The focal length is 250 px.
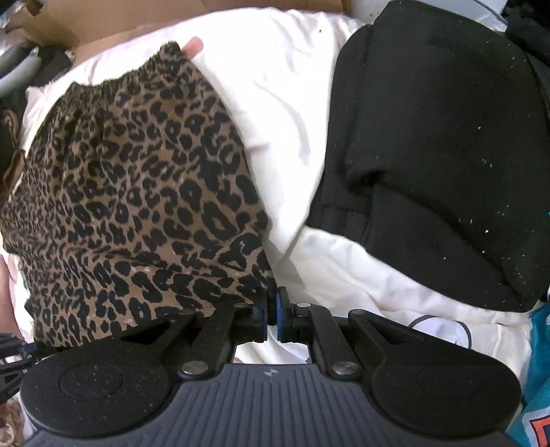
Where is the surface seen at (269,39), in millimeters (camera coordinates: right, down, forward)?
(-7, -227, 240)

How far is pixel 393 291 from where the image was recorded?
18.5 centimetres

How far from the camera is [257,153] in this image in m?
0.225

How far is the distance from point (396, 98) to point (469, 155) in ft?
0.241

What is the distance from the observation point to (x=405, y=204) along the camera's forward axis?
6.57 inches

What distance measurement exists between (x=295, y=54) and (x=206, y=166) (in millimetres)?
161

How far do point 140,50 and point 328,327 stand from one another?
0.478m

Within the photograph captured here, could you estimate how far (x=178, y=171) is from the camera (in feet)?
0.731

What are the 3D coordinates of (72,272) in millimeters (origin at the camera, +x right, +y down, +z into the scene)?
(-254, 52, 240)

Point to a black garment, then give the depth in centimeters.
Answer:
(440, 155), 15.2 centimeters

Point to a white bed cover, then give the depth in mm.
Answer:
(285, 103), 227 mm

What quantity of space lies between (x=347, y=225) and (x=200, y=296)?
0.129 metres

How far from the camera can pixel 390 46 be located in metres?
0.176

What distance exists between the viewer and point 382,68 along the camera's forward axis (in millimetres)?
178

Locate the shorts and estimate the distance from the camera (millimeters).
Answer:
(138, 193), 232 millimeters

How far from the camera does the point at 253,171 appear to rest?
8.81 inches

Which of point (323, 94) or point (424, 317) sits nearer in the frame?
point (424, 317)

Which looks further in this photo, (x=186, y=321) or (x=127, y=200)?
(x=127, y=200)

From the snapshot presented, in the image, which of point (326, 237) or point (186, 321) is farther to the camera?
point (326, 237)

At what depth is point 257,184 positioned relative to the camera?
0.724 ft
